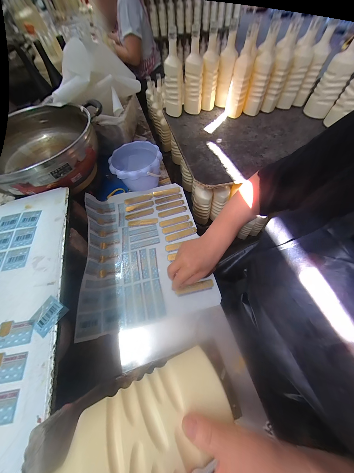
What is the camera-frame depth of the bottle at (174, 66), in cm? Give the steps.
Opposite edges: (172, 25), (175, 118)
Physical span across the line of sight ≈ 39.9 cm
Apparent span = √((175 - 172)² + (118 - 25)²) = 93 px
Focal length ≈ 160 px
Depth = focal length · physical span / apparent span = 160 · 39.9 / 93 = 68.6 cm
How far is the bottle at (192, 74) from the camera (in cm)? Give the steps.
Opposite edges: (195, 22), (192, 114)
Physical span across the line of sight ≈ 40.0 cm
Apparent span = √((195 - 192)² + (114 - 22)²) = 92 px
Depth = focal length · physical span / apparent span = 160 · 40.0 / 92 = 69.6 cm
